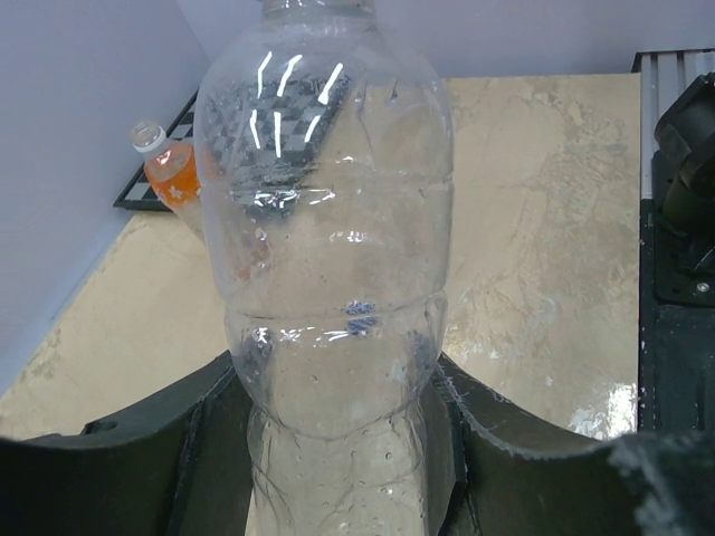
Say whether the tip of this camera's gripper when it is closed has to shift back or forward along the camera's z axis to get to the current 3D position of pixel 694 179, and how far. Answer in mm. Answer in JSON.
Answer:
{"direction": "forward", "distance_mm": 202}

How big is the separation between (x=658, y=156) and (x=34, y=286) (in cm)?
81.8

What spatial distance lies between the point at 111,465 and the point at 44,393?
0.62 metres

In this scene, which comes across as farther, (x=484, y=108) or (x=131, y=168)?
(x=131, y=168)

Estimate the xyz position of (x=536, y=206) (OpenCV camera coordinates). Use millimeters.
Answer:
(201, -76, 505)

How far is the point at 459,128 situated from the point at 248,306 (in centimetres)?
58.3

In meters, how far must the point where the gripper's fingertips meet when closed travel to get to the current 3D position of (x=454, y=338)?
0.31

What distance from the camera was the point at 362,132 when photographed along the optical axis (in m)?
0.08

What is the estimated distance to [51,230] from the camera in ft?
2.02

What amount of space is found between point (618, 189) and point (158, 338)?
57.5 cm

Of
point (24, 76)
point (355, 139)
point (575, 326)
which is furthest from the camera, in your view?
point (24, 76)

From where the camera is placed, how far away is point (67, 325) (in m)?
0.59

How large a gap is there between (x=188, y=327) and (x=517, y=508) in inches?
21.12

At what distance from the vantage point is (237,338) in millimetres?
95

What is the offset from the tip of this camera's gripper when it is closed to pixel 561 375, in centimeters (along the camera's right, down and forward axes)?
(18.8, 7.1, 24.7)

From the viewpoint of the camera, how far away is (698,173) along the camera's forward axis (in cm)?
34.5

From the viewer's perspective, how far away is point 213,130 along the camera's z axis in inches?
3.43

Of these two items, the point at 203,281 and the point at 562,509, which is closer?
the point at 562,509

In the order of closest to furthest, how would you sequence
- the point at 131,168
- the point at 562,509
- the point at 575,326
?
the point at 562,509
the point at 575,326
the point at 131,168

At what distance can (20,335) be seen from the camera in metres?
0.59

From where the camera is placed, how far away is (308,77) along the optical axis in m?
0.08

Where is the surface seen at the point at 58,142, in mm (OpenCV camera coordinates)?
(-433, -183, 609)

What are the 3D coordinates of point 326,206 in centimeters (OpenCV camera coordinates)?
(-0.7, -1.3, 8.4)

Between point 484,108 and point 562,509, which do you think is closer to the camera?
point 562,509

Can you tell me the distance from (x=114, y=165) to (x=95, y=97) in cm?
10.2

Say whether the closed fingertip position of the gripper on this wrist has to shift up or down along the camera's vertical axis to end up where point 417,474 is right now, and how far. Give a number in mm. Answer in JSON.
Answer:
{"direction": "down", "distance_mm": 23}

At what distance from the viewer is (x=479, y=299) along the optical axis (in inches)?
18.02
